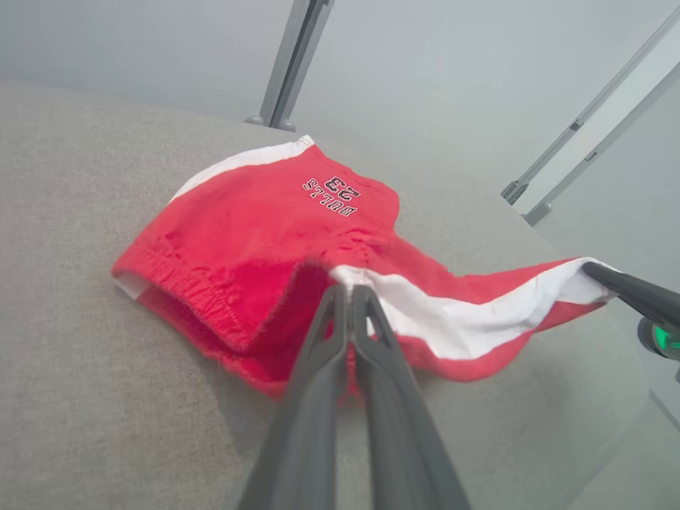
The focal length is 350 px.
- Estimate the distance from the camera to the garment at (244, 241). Answer in cm. A rough figure will do. Format: JSON
- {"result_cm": 24}
- Pixel (195, 314) is how far from the camera? Answer in cm. A rough figure will do. Format: JSON
- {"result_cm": 19}
- Please identify which of pixel (144, 23) and pixel (620, 230) is nearest the camera. Format: JSON
- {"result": "pixel (144, 23)"}
- Which is at less depth: pixel (33, 96) or pixel (86, 66)? Format: JSON
- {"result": "pixel (33, 96)"}
- Along the viewing direction, how far away is pixel (496, 356)? Answer in cm. A rough figure will do. Format: JSON
- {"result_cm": 19}
- Not the pixel distance, the real one: how far is pixel (86, 66) from the garment at (244, 241)? Answer in cm. A rough figure will do. Format: JSON
- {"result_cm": 53}
